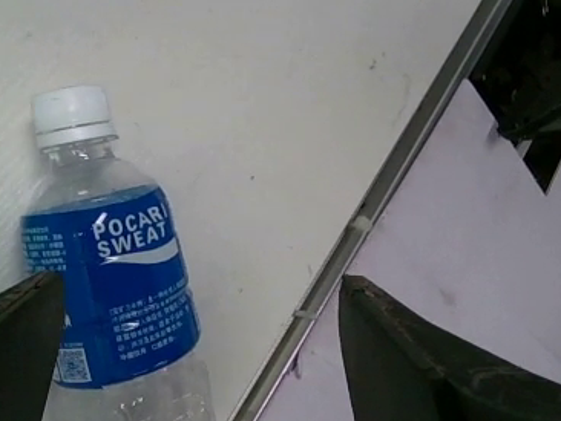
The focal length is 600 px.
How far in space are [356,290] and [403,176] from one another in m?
0.257

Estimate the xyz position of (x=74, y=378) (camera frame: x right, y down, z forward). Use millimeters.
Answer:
(-82, 67, 230)

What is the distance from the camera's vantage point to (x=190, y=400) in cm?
26.1

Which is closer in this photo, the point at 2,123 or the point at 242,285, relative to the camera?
the point at 2,123

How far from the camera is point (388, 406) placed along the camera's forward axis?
0.107m

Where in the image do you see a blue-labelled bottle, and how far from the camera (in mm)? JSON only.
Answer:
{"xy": [114, 283], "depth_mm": 221}

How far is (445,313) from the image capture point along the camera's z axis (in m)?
0.403

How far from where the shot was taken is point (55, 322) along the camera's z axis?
141 millimetres

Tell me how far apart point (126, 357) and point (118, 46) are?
145 millimetres

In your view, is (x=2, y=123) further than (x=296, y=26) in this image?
No

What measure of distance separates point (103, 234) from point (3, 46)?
0.334ft

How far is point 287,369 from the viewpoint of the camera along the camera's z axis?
33.3cm

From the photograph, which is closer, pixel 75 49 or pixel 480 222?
pixel 75 49

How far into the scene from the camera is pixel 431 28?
398 mm

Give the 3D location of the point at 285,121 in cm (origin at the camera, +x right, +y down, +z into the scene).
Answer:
(0.2, -4.9, 33.4)

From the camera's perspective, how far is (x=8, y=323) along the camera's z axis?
0.108 m

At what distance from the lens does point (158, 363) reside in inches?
9.15

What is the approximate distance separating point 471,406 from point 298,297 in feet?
0.882
